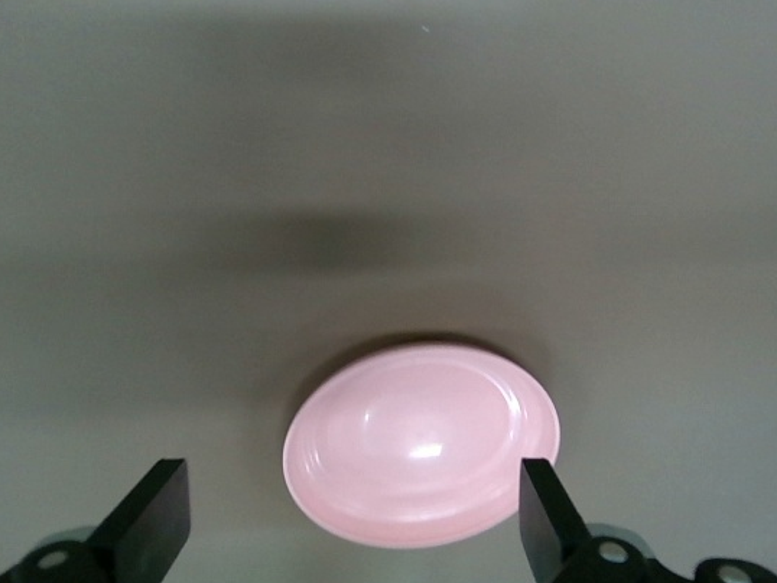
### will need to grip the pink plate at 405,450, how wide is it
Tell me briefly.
My estimate is 19.6 cm.

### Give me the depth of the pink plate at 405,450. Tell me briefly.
Its depth is about 42.3 cm.

